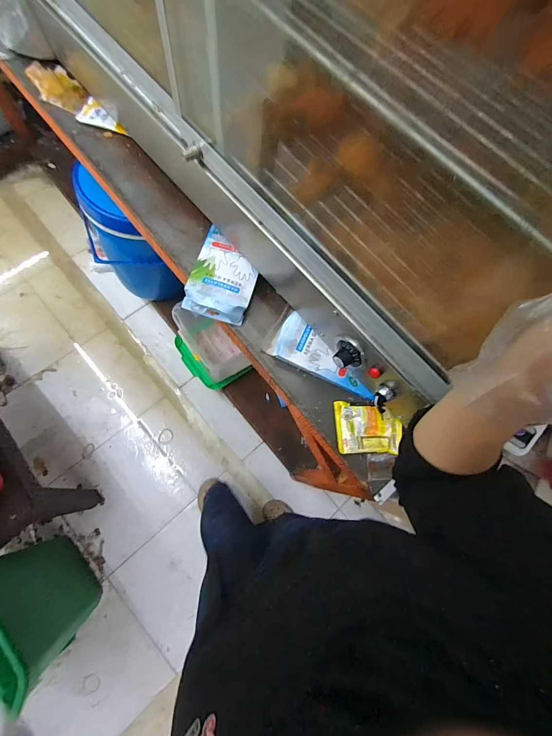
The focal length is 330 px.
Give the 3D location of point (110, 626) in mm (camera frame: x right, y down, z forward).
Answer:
(-600, 937, 1179)

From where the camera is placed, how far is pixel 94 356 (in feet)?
4.618

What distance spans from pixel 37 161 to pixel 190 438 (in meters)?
1.617

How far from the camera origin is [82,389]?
1.360 m

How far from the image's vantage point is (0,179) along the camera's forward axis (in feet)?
5.336

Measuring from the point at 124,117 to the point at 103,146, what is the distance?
0.083m

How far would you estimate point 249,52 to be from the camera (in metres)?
0.489

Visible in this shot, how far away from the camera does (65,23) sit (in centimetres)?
60.2

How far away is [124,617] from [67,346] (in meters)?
1.098

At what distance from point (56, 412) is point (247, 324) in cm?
114.2

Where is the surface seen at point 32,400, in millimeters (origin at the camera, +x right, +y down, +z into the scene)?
(-1003, 133, 1340)

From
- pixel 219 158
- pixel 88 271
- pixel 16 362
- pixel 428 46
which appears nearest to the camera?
pixel 428 46

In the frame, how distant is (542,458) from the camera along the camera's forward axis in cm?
57.0

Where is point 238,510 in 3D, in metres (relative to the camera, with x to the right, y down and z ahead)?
(-0.122, 0.468, 1.065)

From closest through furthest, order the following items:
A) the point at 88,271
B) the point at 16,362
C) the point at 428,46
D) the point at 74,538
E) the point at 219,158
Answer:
the point at 428,46 < the point at 219,158 < the point at 74,538 < the point at 16,362 < the point at 88,271

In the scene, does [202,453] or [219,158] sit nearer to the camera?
[219,158]

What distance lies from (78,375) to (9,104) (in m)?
1.296

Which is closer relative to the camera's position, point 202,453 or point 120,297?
point 202,453

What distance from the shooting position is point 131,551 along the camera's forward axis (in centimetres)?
122.3

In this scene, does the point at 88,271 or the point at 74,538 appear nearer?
the point at 74,538

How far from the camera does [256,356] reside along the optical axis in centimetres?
58.8

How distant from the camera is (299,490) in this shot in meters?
1.324

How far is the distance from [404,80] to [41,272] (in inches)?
66.44
